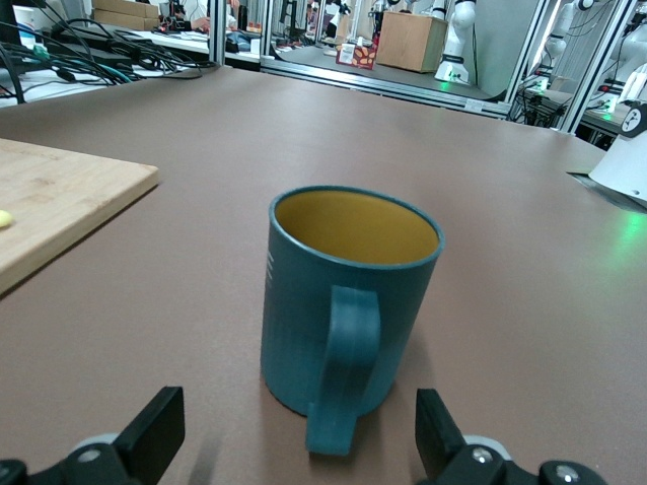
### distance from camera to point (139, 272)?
27.2 centimeters.

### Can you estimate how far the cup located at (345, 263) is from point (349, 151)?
52.2 centimeters.

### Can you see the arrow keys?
No.

